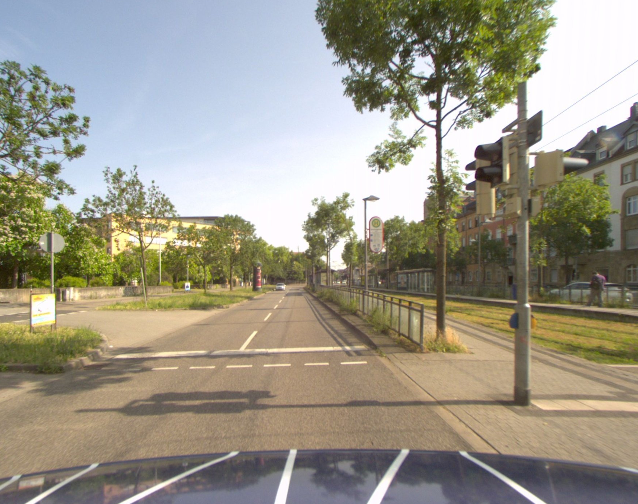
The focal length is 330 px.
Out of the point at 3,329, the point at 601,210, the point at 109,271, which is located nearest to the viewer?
the point at 3,329

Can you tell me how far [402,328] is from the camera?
782 cm

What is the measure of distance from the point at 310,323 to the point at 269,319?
249cm

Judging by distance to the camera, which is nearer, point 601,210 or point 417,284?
point 601,210

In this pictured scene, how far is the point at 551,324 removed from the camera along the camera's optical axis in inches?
507

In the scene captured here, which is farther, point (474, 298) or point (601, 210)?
point (474, 298)

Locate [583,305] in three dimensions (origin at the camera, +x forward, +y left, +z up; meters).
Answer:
(18.09, -13.58, -2.88)

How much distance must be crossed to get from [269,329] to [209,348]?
3.24m

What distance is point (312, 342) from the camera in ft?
28.9

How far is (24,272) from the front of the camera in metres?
23.2

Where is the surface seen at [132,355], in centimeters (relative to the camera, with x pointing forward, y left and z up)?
(771, 468, -258)

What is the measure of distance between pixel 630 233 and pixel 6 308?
53923 millimetres

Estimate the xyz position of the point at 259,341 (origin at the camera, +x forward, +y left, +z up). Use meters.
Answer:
(9.01, 1.71, -2.52)

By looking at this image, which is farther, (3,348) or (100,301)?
(100,301)

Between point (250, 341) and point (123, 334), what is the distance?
4752 mm

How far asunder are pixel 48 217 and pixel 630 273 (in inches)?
2218

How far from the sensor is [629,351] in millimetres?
8109

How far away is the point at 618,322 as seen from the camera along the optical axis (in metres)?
12.8

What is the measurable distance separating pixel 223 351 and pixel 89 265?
77.4ft

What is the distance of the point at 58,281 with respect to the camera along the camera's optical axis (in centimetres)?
2695

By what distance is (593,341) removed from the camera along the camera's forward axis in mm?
9586

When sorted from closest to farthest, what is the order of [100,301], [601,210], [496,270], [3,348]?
[3,348] → [601,210] → [100,301] → [496,270]

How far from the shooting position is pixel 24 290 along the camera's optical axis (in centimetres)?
2168
